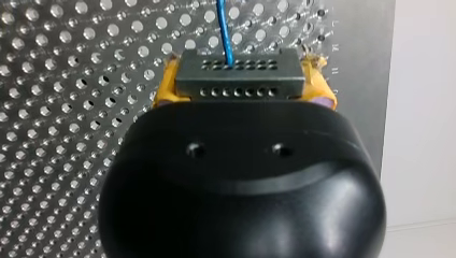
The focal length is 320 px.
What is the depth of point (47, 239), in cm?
36.1
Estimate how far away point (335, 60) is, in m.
0.286
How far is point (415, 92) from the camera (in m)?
1.032
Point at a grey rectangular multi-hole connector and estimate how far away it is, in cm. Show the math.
Location: (265, 75)
Opposite edges: (176, 75), (302, 73)
Apparent span = √((302 - 176)² + (75 - 73)²) = 126 px
True span ≈ 4.7 cm
Distance = focal length · true span / apparent span = 320 · 4.7 / 126 = 11.9 cm
